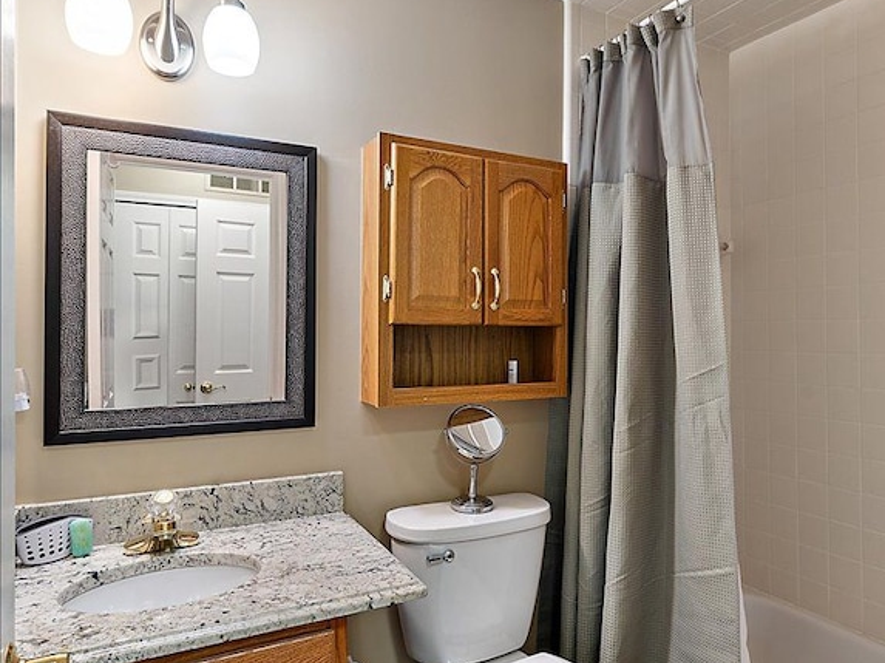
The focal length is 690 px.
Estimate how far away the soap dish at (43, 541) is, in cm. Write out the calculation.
Opposite edges: (15, 541), (70, 541)
Physical span ≈ 11.2 cm
Span in pixels = 70 − 15 = 55 px
Depth = focal length × physical span / span in pixels = 690 × 11.2 / 55 = 140.5 cm
